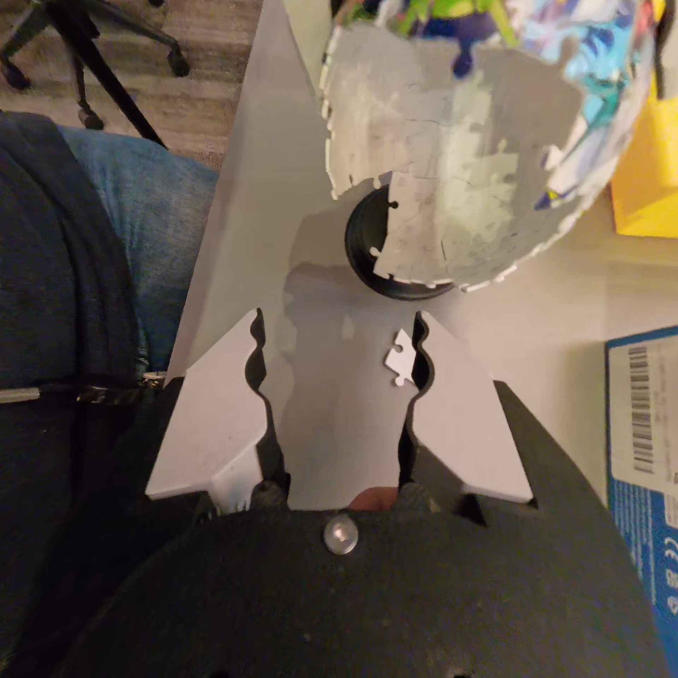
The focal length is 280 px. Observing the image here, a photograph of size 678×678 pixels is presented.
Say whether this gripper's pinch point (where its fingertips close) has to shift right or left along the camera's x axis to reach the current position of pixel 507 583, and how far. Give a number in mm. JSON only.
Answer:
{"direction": "right", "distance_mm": 26}

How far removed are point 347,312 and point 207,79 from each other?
1.476 metres

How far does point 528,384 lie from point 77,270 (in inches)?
11.83

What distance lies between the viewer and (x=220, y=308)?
0.197 metres

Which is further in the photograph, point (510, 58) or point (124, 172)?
point (124, 172)

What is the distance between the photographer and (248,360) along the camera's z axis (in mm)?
96

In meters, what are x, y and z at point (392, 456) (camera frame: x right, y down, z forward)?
(0.033, 0.072, 0.175)

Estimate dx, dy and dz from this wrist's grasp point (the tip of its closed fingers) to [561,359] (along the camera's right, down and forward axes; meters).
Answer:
(0.143, 0.028, 0.031)

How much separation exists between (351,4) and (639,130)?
19.3 centimetres

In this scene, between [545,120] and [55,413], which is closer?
[545,120]

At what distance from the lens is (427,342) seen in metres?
0.107

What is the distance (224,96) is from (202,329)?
1.365 metres

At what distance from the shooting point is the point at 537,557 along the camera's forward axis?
0.165 feet

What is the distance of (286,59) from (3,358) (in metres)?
0.288

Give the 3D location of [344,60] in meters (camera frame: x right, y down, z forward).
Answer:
(0.002, -0.093, 0.095)

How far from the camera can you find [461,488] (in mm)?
61

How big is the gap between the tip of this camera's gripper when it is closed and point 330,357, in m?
0.045

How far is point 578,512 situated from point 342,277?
0.168 metres

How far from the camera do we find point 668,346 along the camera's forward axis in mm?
146

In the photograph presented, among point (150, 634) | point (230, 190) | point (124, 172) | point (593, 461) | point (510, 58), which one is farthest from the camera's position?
point (124, 172)

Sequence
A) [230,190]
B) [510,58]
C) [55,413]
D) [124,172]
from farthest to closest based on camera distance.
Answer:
1. [124,172]
2. [230,190]
3. [55,413]
4. [510,58]

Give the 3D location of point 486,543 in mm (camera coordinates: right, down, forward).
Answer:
(25, 35, 49)

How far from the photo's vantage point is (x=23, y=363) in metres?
0.140

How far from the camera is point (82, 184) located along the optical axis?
0.218m

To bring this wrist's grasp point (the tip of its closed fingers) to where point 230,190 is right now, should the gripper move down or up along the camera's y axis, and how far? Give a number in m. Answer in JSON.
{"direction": "up", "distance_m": 0.097}

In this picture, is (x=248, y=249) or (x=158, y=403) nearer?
(x=158, y=403)

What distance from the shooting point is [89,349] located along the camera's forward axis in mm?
173
